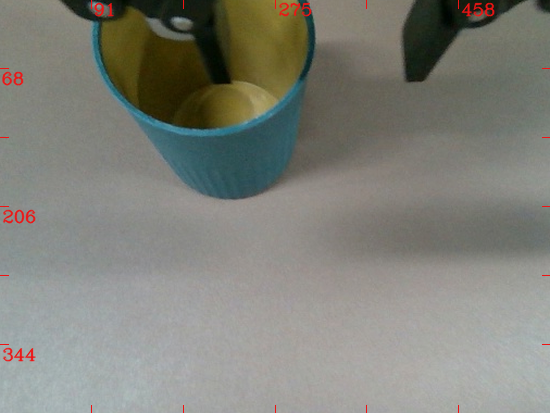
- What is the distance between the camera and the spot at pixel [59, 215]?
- roughly 239mm
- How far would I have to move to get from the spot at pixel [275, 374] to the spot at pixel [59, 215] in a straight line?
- roughly 149mm
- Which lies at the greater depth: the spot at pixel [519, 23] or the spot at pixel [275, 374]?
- the spot at pixel [519, 23]
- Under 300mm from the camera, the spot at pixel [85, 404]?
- yes
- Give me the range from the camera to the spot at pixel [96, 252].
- roughly 234mm
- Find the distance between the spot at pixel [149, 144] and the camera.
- roughly 245mm
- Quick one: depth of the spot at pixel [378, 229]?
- roughly 234mm
